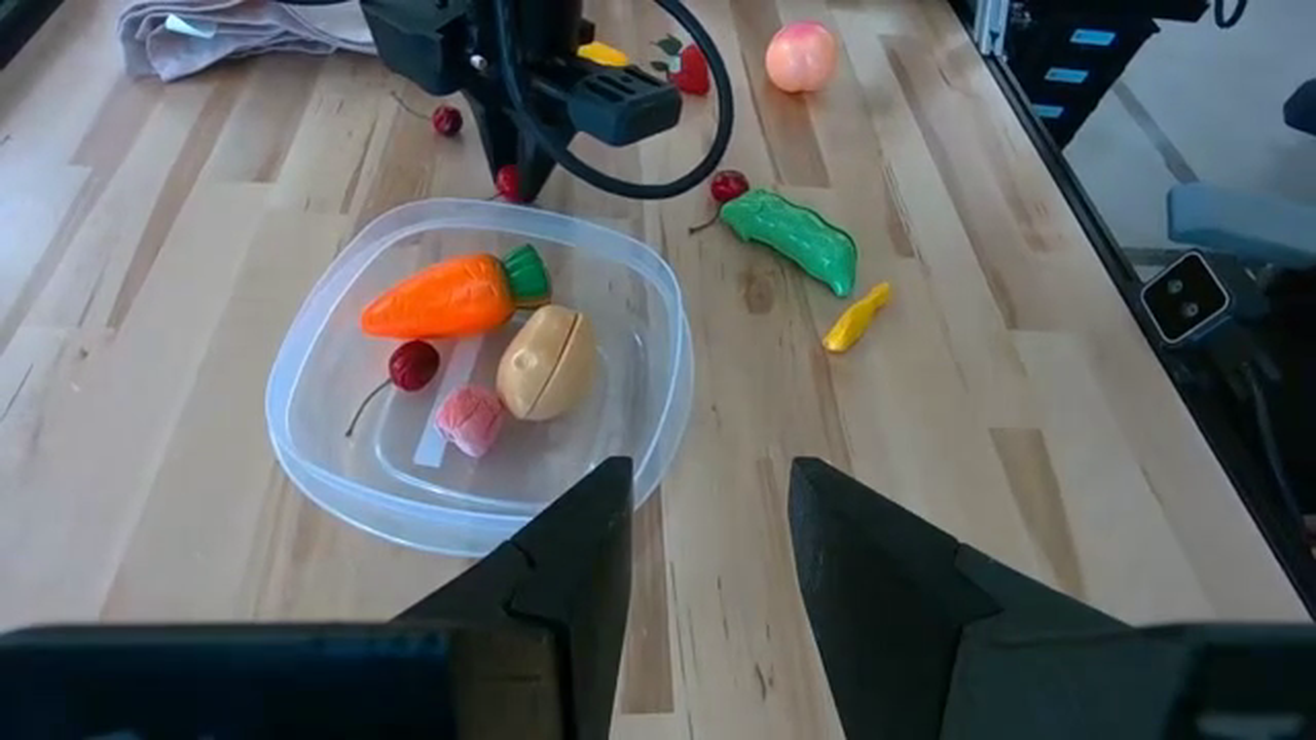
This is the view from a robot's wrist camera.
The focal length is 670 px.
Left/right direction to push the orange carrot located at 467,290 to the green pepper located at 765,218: right.
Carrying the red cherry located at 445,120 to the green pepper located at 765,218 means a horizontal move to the right in the frame.
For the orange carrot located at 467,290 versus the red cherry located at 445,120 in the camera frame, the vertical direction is down.
